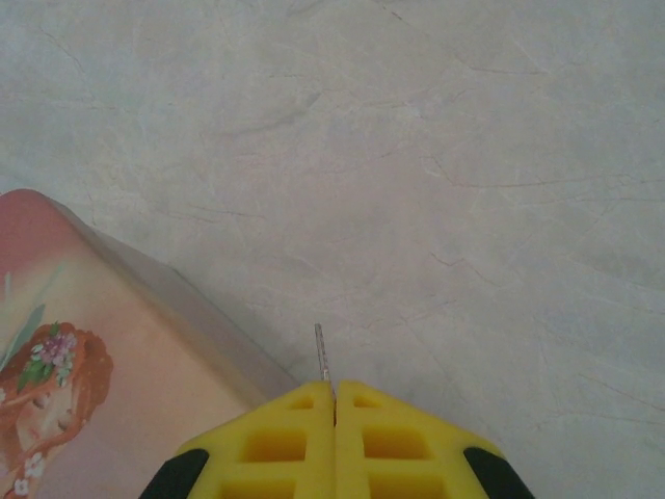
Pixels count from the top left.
Which is farther out, the pink illustrated tin box seen at <94, 416> or the thin silvery metal key seen at <323, 353>?
(1) the thin silvery metal key
(2) the pink illustrated tin box
(1) the thin silvery metal key
Straight-line distance, the pale counter seen at <468, 156> to the pink illustrated tin box seen at <94, 416>?
(1) 182 millimetres
(2) 347 millimetres
(1) 182 millimetres
What's the distance from my viewpoint to the spot at <437, 346>?
(1) 172 millimetres
(2) 348 millimetres
(3) 85 millimetres
(1) 172 millimetres
